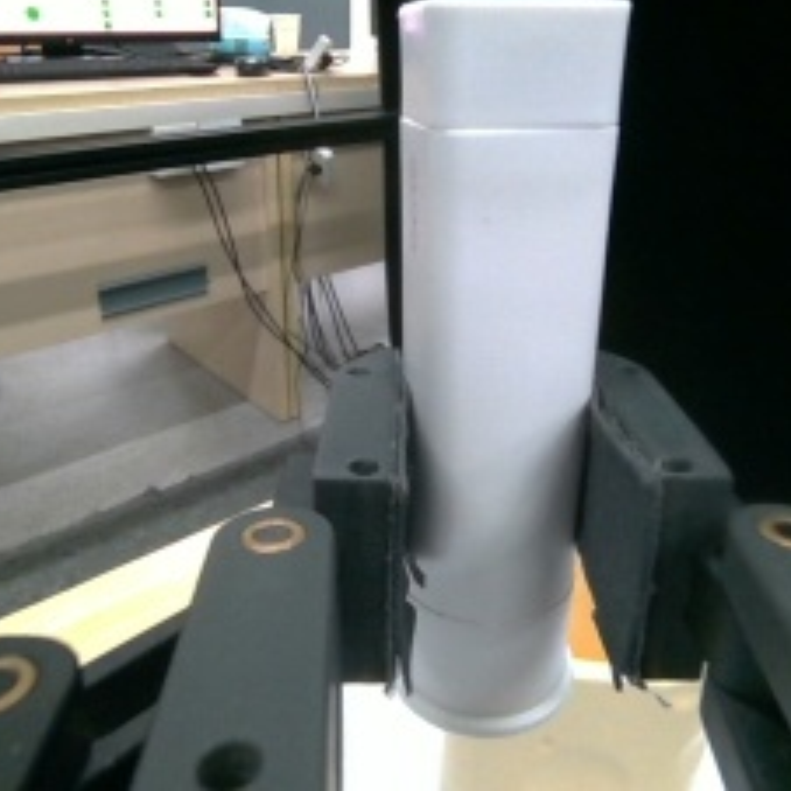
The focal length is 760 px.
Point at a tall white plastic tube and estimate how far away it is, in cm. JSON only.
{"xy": [512, 61], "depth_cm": 7.6}
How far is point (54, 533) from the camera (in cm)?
136.1
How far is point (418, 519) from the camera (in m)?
0.096
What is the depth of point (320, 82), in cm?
145.6
